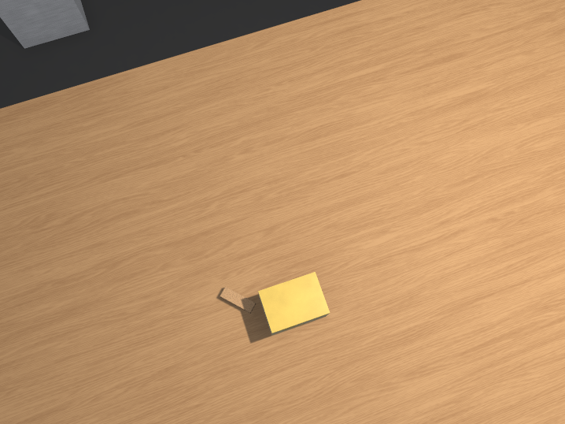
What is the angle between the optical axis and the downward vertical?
About 16 deg.

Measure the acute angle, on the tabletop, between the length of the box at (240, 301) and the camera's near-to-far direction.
About 67 deg.

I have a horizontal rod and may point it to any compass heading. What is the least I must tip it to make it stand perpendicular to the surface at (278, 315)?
About 90 deg.

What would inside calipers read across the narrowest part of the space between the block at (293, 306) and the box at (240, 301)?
About 0.009 metres.

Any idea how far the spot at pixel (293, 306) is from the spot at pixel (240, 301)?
About 0.101 metres.

